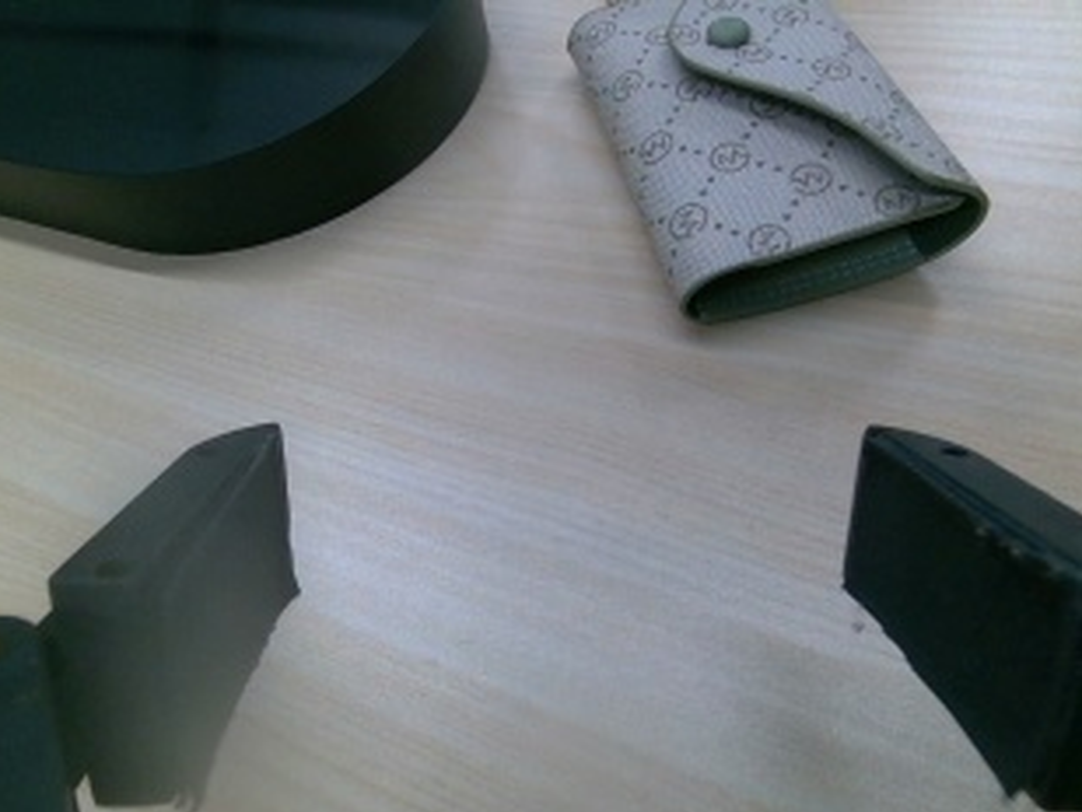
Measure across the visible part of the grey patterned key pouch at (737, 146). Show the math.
Actual size: about 5.9 cm
Opposite edges: (634, 191), (888, 81)
Apparent size = sqrt((888 - 634)^2 + (191 - 81)^2) = 277 px
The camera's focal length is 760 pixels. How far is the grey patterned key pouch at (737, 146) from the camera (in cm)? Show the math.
Distance from the camera = focal length * actual size / apparent size = 760 * 5.9 / 277 = 16.2 cm
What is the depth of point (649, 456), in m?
0.158
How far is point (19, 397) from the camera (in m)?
0.198
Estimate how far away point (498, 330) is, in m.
0.182
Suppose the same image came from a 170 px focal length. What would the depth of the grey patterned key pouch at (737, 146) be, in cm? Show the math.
Distance from the camera = focal length * actual size / apparent size = 170 * 5.9 / 277 = 3.6 cm
